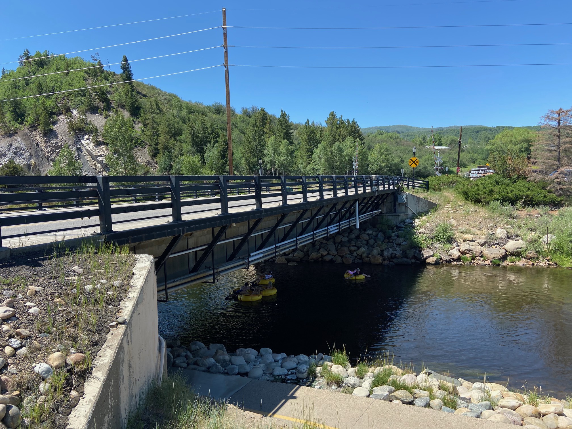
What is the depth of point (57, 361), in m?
3.549
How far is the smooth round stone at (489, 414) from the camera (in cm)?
699.6
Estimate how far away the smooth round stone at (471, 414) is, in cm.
689.8
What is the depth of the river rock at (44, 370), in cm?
344.5
